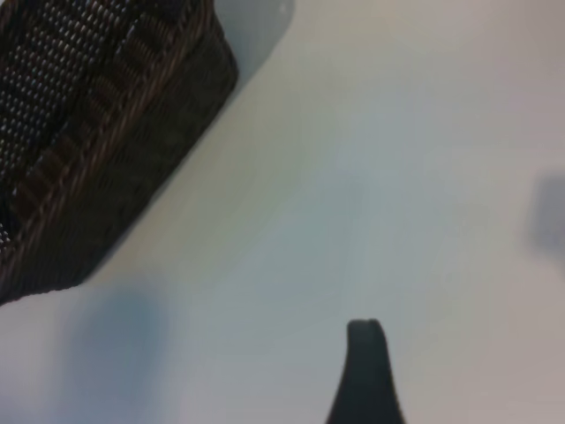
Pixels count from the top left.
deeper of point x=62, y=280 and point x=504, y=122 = Point x=62, y=280
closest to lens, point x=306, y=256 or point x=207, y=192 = Point x=306, y=256
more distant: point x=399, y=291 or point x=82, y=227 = Point x=82, y=227
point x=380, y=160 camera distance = 20.5cm
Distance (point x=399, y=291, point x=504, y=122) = 8.1cm
